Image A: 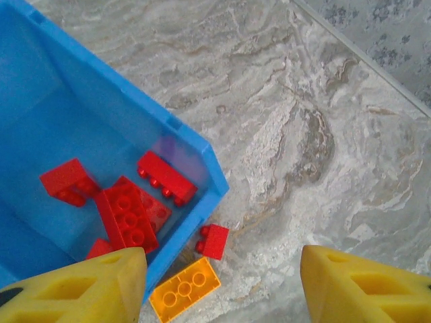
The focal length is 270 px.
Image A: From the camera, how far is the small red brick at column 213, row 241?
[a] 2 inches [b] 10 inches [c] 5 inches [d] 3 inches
b
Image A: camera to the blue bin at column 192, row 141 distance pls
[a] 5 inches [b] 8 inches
b
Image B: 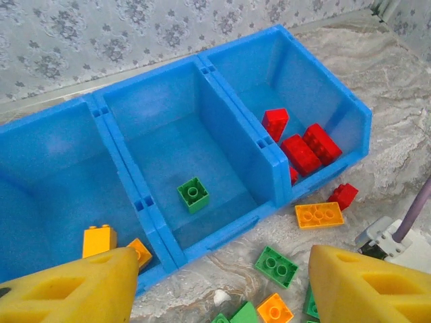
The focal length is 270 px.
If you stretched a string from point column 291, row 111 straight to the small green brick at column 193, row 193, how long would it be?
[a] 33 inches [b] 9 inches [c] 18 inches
b
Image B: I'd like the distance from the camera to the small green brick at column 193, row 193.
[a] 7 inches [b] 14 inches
b
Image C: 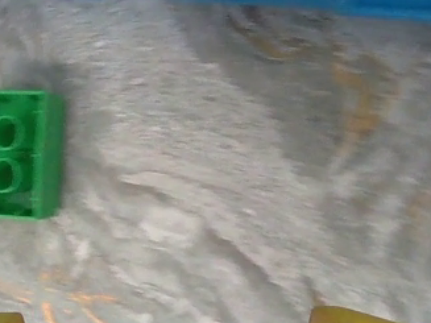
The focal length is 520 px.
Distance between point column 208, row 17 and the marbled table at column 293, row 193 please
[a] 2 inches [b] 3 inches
b
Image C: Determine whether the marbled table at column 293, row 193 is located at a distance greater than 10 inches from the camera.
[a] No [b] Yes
a
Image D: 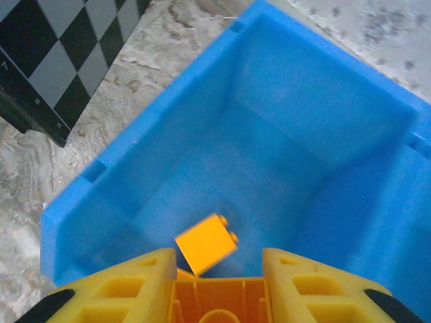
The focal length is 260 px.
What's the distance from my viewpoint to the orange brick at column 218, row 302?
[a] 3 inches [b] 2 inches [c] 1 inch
a
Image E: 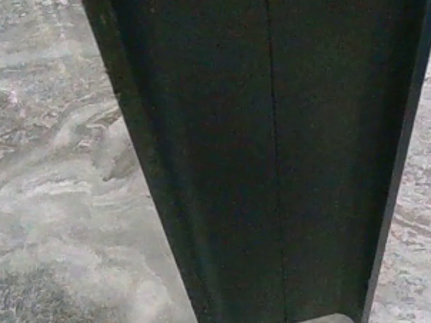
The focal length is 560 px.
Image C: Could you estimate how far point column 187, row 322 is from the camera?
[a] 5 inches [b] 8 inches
b
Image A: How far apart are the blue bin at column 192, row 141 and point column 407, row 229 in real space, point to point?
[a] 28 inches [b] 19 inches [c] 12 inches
c
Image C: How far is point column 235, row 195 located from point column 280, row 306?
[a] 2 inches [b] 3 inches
a
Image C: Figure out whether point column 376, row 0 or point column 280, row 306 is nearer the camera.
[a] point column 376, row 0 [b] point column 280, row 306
a
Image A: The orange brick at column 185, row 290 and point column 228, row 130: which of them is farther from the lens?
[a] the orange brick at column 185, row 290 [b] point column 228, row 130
b
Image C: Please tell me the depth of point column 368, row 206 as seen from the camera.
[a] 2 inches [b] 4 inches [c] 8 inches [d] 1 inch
c
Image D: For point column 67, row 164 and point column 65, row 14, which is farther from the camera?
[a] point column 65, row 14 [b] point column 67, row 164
b
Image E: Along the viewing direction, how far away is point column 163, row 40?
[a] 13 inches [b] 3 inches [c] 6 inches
b
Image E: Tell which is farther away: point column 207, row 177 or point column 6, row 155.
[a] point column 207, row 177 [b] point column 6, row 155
b
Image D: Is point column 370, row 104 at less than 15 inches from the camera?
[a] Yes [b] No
a
